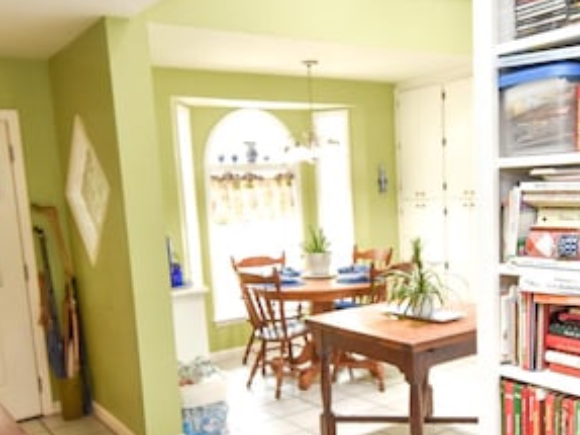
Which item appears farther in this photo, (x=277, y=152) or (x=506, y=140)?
(x=277, y=152)

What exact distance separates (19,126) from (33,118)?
10 centimetres

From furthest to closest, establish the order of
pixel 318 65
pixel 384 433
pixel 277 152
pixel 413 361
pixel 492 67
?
pixel 277 152, pixel 318 65, pixel 384 433, pixel 413 361, pixel 492 67

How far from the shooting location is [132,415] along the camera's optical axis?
149 inches

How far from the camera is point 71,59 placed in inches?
158

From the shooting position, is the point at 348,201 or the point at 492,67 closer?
the point at 492,67

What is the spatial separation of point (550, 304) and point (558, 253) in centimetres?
13

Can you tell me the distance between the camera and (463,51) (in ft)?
16.3

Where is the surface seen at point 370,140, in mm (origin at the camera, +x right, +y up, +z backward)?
(763, 696, -6242)

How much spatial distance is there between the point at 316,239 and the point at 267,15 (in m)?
1.80

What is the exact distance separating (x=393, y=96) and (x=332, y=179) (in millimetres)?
964

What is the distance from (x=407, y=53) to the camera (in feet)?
15.7

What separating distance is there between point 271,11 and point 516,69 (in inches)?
111

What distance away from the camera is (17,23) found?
138 inches

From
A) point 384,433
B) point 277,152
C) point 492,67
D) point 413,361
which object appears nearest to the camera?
point 492,67

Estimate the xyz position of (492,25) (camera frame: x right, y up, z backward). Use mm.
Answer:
(426, 397, -1416)

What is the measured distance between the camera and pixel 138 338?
360cm

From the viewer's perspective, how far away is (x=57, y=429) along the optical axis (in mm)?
4215

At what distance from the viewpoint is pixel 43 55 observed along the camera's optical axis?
4328 millimetres

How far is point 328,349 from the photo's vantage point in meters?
3.54

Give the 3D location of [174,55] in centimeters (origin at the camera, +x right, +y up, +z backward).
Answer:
(-77, 107, -473)

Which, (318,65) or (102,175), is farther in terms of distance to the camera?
(318,65)

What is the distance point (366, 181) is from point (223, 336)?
1959mm
